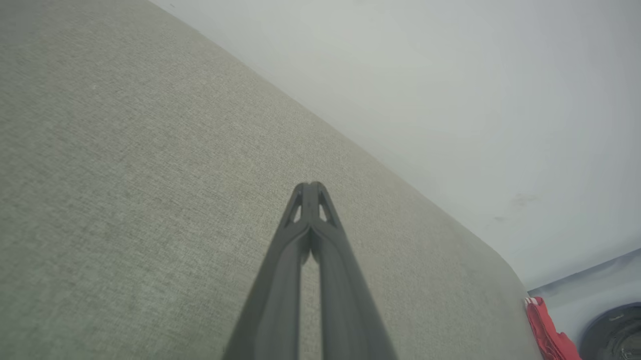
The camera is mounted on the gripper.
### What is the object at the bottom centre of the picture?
A dark grey gripper.

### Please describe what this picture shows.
The picture shows a dark gripper extending over a plain greyish surface beside a pale, smooth area, with a red item and a dark rounded object partly visible at the lower right.

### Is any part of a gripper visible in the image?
Yes, it is visible.

### Out of pixel (x=212, y=87) and pixel (x=307, y=15), which one is the farther away?
Pixel (x=307, y=15) is the more distant one.

### Note to self: check how much farther pixel (x=127, y=175) is from the camera than pixel (x=295, y=226).
Estimated 9.0 cm.

### Check whether pixel (x=178, y=153) lies at a greater depth than the point located at (x=546, y=332).
No.

### is pixel (x=416, y=271) behind pixel (x=176, y=92) depth-wise
Yes.

